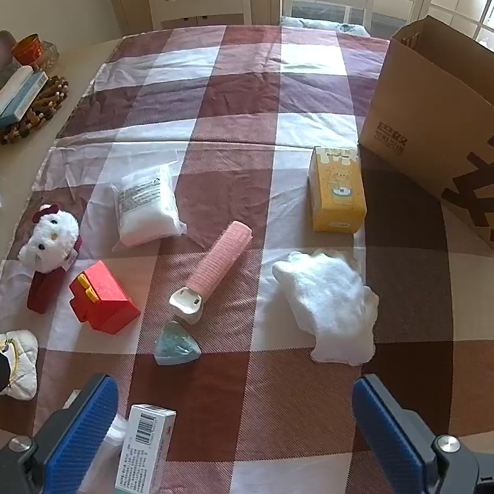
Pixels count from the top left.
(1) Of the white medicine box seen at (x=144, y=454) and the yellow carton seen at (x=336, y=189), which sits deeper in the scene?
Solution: yellow carton
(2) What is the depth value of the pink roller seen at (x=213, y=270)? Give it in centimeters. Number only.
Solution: 29.6
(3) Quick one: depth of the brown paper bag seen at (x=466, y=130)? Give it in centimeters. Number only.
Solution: 22.4
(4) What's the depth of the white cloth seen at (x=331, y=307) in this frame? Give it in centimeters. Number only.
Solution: 26.4
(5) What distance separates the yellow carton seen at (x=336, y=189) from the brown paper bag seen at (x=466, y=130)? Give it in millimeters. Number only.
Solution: 152
